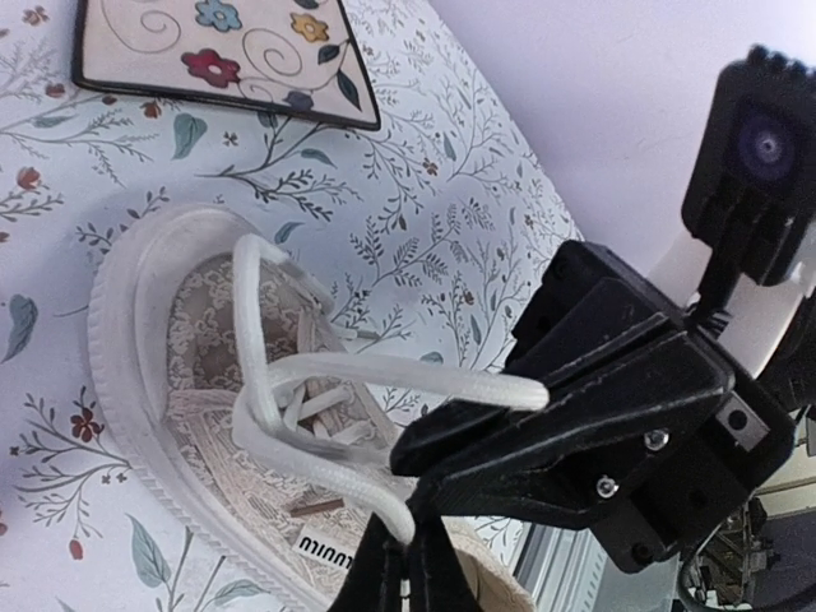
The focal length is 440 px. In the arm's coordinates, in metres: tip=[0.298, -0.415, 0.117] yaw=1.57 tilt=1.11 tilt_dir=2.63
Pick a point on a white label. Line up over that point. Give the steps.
White label: pixel (313, 545)
Going straight down, the gripper lands at: (291, 509)
Offset right in the image: about 0.007 m
Offset up in the image: about -0.013 m
Image right, in the arm's axes = (cos(yaw), sin(yaw)) = (cos(1.57), sin(1.57)) = (0.001, 1.000)
Image up, in the arm's axes = (-sin(yaw), cos(yaw)) = (-1.000, 0.001)
Move = offset right * image right + offset up * image up = 0.007 * (0.001, 1.000) + (-0.013) * (-1.000, 0.001) = (0.013, 0.007) m
Target = tip + move = (0.298, -0.415) + (0.013, 0.007) = (0.311, -0.408) m
Length of the move = sqrt(0.013^2 + 0.007^2) = 0.015 m
Already lined up (within 0.02 m)? 0.015 < 0.02, so yes
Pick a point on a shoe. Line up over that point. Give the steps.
Shoe: pixel (253, 478)
Going straight down, the gripper lands at: (291, 509)
Offset right in the image: about -0.012 m
Offset up in the image: about 0.009 m
Image right, in the arm's axes = (cos(yaw), sin(yaw)) = (cos(1.57), sin(1.57)) = (0.001, 1.000)
Image up, in the arm's axes = (-sin(yaw), cos(yaw)) = (-1.000, 0.001)
Move = offset right * image right + offset up * image up = -0.012 * (0.001, 1.000) + 0.009 * (-1.000, 0.001) = (-0.009, -0.012) m
Target = tip + move = (0.298, -0.415) + (-0.009, -0.012) = (0.289, -0.427) m
Length of the move = sqrt((-0.009)^2 + (-0.012)^2) = 0.015 m
Already lined up (within 0.02 m)? 0.015 < 0.02, so yes
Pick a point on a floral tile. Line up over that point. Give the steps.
Floral tile: pixel (284, 56)
Going straight down, the gripper lands at: (291, 509)
Offset right in the image: about -0.021 m
Offset up in the image: about 0.269 m
Image right, in the arm's axes = (cos(yaw), sin(yaw)) = (cos(1.57), sin(1.57)) = (0.001, 1.000)
Image up, in the arm's axes = (-sin(yaw), cos(yaw)) = (-1.000, 0.001)
Move = offset right * image right + offset up * image up = -0.021 * (0.001, 1.000) + 0.269 * (-1.000, 0.001) = (-0.269, -0.021) m
Target = tip + move = (0.298, -0.415) + (-0.269, -0.021) = (0.029, -0.436) m
Length of the move = sqrt((-0.269)^2 + (-0.021)^2) = 0.270 m
Already lined up (within 0.02 m)? 0.270 >= 0.02, so no
